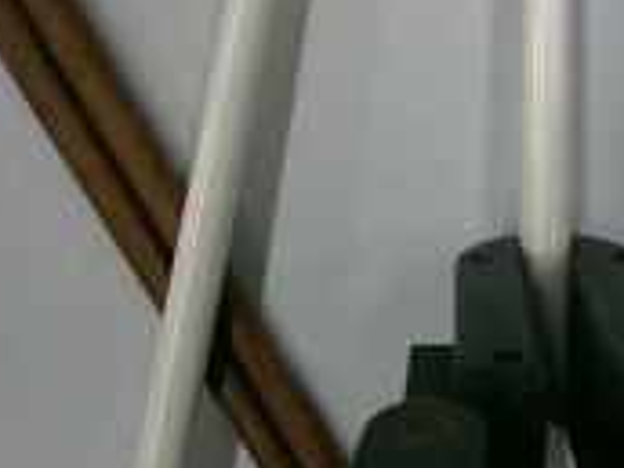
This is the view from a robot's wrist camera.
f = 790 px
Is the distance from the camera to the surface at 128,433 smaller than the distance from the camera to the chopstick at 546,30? Nope.
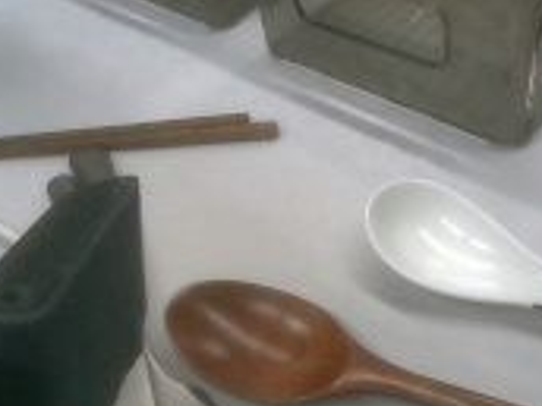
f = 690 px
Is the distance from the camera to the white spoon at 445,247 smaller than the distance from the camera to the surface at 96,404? Nope.
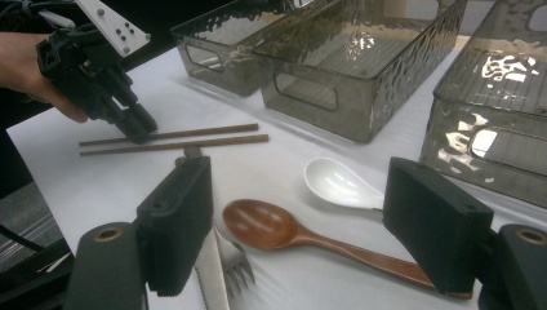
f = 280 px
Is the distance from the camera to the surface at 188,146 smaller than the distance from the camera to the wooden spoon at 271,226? Nope.
